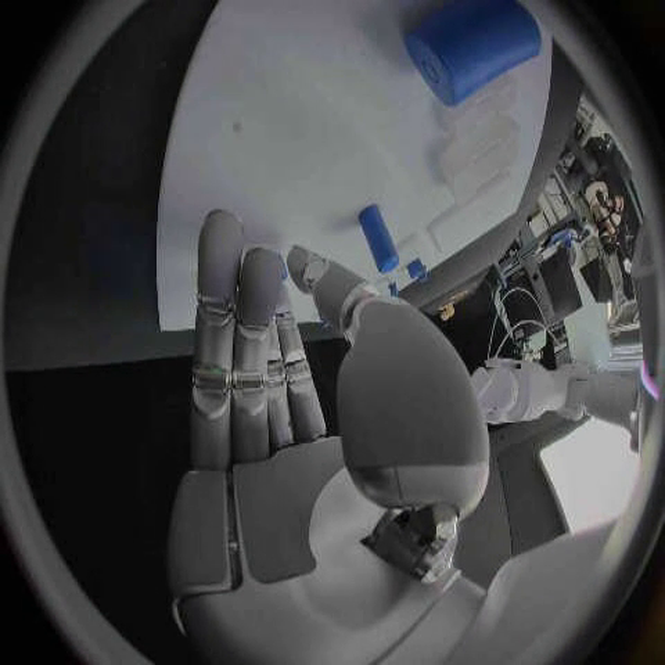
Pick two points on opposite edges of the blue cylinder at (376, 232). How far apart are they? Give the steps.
Physical span ~ 3.9 cm
Edge pixels: (367, 208), (390, 269)
Apparent span = sqrt((390 - 367)**2 + (269 - 208)**2) = 65 px
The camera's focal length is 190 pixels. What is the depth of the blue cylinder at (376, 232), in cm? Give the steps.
Depth = focal length * physical span / apparent span = 190 * 3.9 / 65 = 11.4 cm
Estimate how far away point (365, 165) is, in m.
0.095
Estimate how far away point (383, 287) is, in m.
0.299
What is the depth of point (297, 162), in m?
0.079
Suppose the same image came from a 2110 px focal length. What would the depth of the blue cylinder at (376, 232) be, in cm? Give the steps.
Depth = focal length * physical span / apparent span = 2110 * 3.9 / 65 = 126.6 cm
